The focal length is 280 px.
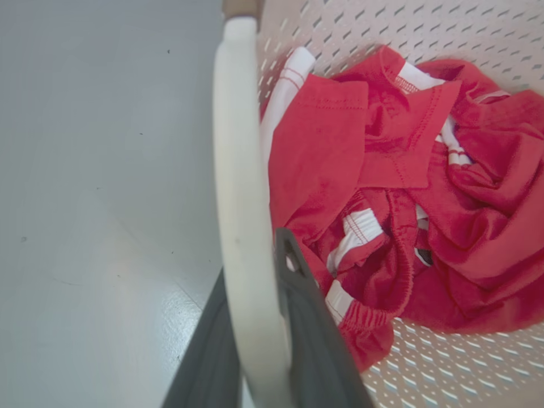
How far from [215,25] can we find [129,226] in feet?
0.577

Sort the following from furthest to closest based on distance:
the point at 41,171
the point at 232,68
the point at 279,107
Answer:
the point at 41,171 > the point at 279,107 > the point at 232,68

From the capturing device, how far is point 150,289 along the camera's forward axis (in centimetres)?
22.3

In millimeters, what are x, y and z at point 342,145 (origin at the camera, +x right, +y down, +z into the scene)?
(45, -37, 175)

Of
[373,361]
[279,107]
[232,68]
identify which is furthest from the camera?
[373,361]

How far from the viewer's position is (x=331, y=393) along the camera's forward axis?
0.174ft

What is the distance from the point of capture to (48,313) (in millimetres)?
210

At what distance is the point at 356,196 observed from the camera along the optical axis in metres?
0.189

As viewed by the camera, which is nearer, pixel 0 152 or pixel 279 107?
pixel 279 107

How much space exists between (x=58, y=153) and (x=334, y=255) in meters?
0.221

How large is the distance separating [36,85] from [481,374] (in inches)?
14.35

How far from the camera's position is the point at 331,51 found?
0.169 m

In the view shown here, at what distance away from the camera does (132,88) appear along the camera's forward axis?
0.210 m

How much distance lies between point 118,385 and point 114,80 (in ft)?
0.801

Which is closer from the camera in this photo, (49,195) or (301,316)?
(301,316)

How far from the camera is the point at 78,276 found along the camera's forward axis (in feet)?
0.697

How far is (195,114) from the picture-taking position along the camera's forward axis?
0.219 metres

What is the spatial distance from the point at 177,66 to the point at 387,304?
0.769 feet

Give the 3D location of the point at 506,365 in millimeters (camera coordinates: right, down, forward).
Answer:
(148, 102, 172)

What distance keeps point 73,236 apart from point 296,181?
0.178m

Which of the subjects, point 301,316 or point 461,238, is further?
point 461,238

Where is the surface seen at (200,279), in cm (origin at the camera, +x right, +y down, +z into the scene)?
(-5.9, 6.2, 22.9)

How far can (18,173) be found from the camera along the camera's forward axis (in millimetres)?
201
